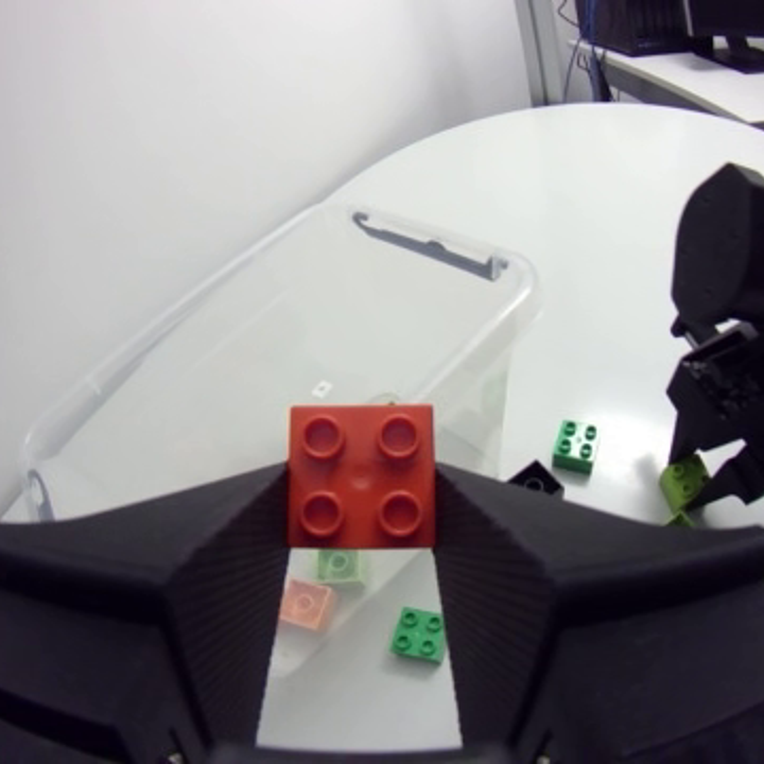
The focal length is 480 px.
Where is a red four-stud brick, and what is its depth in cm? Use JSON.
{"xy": [363, 467], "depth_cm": 10.0}
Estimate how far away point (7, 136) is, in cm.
38.2
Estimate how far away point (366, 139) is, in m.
0.808
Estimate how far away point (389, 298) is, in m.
0.355
